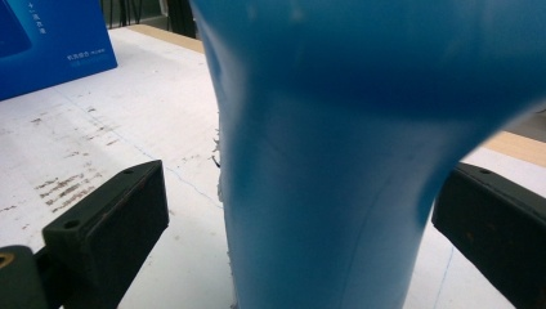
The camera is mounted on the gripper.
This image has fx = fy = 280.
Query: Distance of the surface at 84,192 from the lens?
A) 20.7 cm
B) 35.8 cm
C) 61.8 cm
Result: A
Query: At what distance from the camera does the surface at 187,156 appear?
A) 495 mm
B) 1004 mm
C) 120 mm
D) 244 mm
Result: D
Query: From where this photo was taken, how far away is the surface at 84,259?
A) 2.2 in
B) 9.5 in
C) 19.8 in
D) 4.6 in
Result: A
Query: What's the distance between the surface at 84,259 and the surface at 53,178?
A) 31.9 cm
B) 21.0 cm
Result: B
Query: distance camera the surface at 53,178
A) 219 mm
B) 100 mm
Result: A
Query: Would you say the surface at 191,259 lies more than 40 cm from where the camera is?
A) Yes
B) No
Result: B
